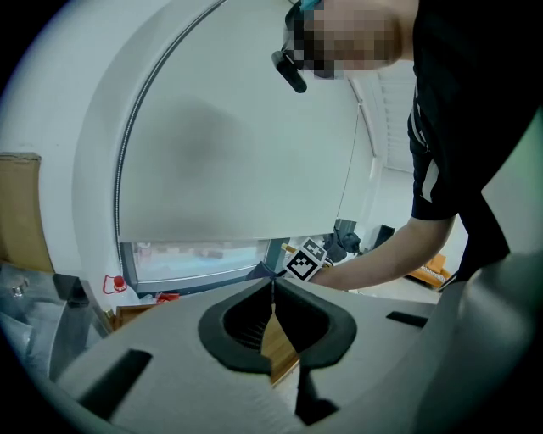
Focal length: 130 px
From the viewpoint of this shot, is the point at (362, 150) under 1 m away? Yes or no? No.
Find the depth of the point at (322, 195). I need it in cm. 102.9 cm.
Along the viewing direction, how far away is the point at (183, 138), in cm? 34.1 cm.
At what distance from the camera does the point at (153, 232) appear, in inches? 13.8 in.
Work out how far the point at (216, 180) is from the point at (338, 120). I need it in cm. 121.4 cm.
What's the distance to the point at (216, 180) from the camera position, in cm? 46.0 cm.
